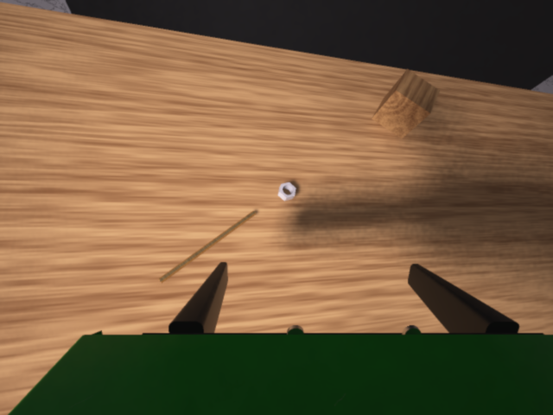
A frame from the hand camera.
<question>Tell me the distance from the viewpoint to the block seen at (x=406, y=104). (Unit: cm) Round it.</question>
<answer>24 cm</answer>
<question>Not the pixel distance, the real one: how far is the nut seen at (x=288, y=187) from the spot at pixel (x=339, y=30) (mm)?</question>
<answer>532 mm</answer>
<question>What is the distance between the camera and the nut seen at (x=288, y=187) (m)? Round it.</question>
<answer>0.21 m</answer>
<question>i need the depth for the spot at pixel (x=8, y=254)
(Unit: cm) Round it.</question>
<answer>15 cm</answer>
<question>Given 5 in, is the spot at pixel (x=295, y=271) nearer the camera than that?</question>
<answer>no</answer>
